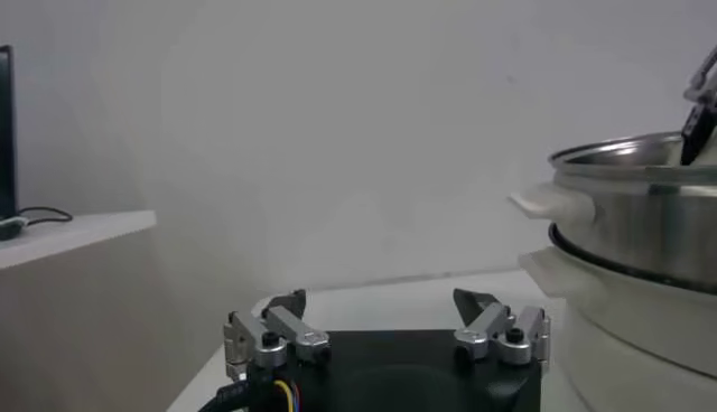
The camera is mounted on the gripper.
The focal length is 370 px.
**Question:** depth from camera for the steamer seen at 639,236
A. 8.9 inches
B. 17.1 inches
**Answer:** A

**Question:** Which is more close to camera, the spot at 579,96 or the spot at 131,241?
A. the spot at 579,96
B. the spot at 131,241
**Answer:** A

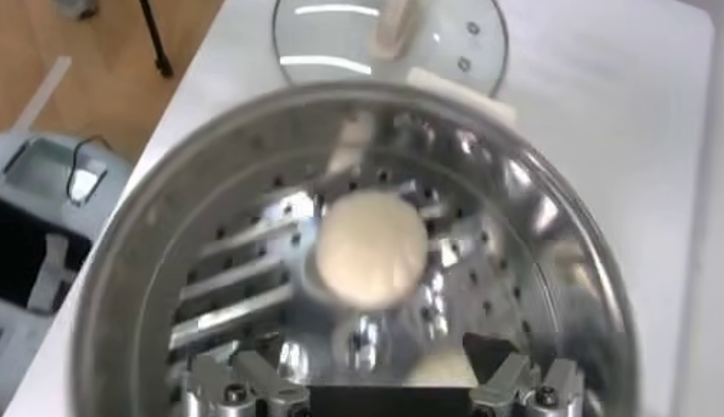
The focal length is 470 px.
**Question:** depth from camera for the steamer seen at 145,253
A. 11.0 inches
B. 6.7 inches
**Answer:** A

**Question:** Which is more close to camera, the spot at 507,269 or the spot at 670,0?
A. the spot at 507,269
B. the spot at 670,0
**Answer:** A

